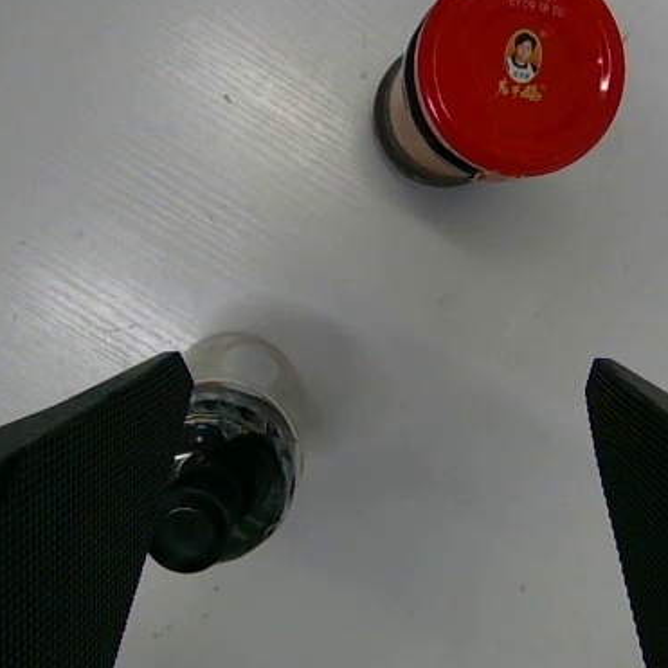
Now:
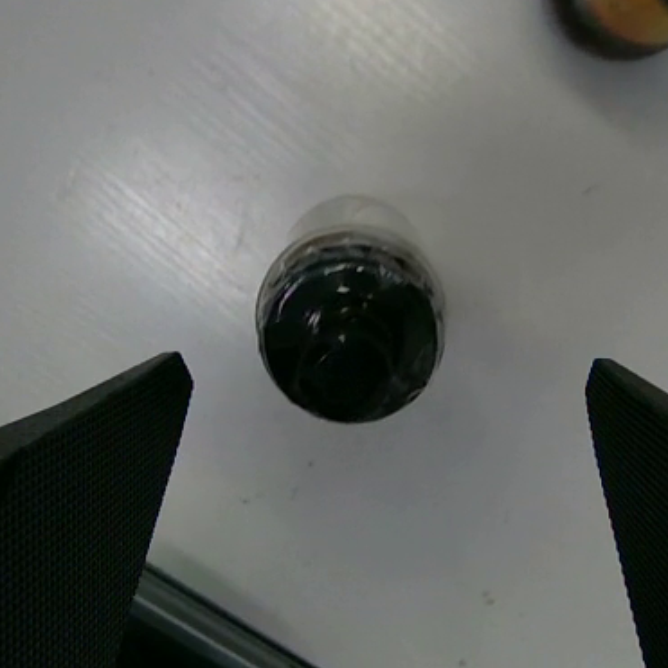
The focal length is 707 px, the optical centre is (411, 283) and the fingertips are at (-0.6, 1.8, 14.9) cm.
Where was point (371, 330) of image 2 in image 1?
[211, 483]
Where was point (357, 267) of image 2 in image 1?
[202, 423]
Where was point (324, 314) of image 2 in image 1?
[187, 460]
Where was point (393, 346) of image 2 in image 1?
[241, 490]
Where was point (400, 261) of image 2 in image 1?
[244, 411]
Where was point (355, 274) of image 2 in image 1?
[202, 429]
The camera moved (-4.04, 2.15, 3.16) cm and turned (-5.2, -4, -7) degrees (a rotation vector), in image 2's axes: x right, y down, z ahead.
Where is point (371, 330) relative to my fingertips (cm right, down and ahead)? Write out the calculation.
In image 1: (211, 483)
Lens distortion: small
Corrected for the turn = (211, 483) rotated by (5.2, 4, 7) degrees = (249, 391)
Disparity in x = 249 − 371 = -122 px
Pixels from centre = 249 − 411 = -162 px
Depth = (focal length × move right − pixels from centre × move ahead) / disparity = (707 × (-4.04) − (-162) × 3.16) / (-122) = (-2856.28 − (-511.92)) / (-122) = -2344.36 / (-122) = 19.2 cm
Right of the camera = (x − centre x) × depth / focal length = (371 − 411) × 19.2 / 707 = -1.1 cm
Down from the camera = (y − centre y) × depth / focal length = (330 − 283) × 19.2 / 707 = 1.3 cm
Offset = (right, down, depth) − fingertips = (-1.1, 1.3, 19.2) − (-0.6, 1.8, 14.9) = (-0.5, -0.5, 4.3) cm
Would the fingertips close on that exact spot? no
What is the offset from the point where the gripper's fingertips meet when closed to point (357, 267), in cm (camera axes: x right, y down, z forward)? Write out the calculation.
In image 1: (202, 423)
Lens distortion: small
Corrected for the turn = (202, 423) rotated by (5.2, 4, 7) degrees = (246, 333)
Disparity in x = 246 − 357 = -111 px
Pixels from centre = 246 − 411 = -165 px
Depth = (focal length × move right − pixels from centre × move ahead) / disparity = (707 × (-4.04) − (-165) × 3.16) / (-111) = (-2856.28 − (-521.4)) / (-111) = -2334.88 / (-111) = 21.0 cm
Right of the camera = (x − centre x) × depth / focal length = (357 − 411) × 21.0 / 707 = -1.6 cm
Down from the camera = (y − centre y) × depth / focal length = (267 − 283) × 21.0 / 707 = -0.5 cm
Offset = (right, down, depth) − fingertips = (-1.6, -0.5, 21.0) − (-0.6, 1.8, 14.9) = (-1.0, -2.3, 6.1) cm
Would the fingertips close on that exact spot? no
